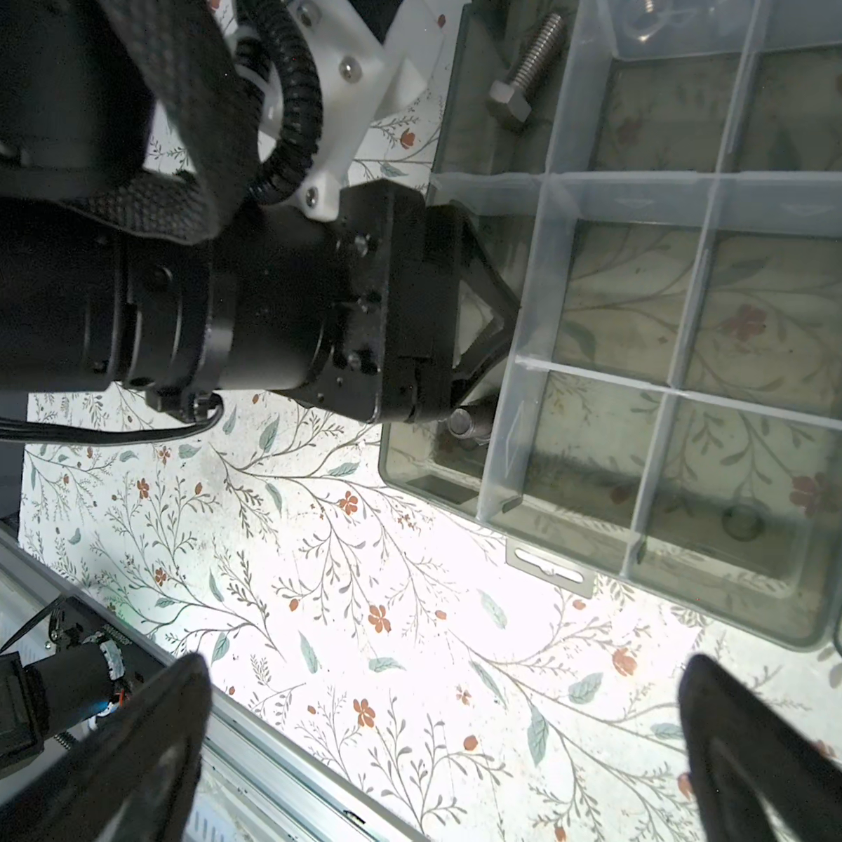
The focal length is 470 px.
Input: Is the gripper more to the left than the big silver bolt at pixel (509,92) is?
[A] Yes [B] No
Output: A
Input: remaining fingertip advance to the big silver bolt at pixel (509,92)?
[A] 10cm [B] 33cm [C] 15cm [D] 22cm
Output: D
